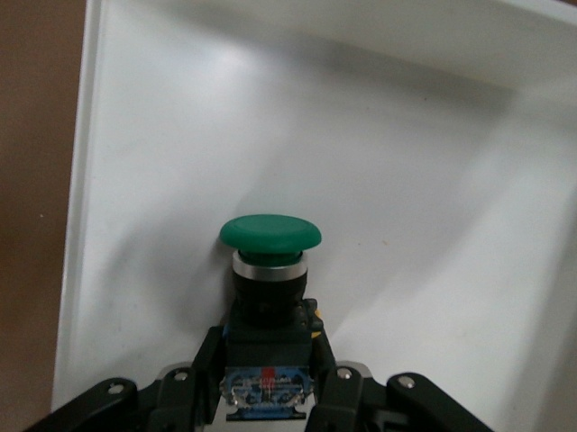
Tell me the distance from the camera to the green-capped button seen at [270, 270].
[a] 0.260 m [b] 0.125 m
Answer:
b
Would you say the surface at [396, 410] sits under 0.062 m away from the camera?
[a] No [b] Yes
Answer:
a
Please report how much more distance separates the camera from the surface at [347, 245] than from the surface at [158, 158].
Answer:
0.021 m
Estimate how far from the lens the surface at [187, 256] is.
[a] 0.095 m [b] 0.151 m
Answer:
b
the depth at the surface at [384, 82]?
[a] 0.147 m [b] 0.015 m [c] 0.032 m [d] 0.069 m
Answer:
a
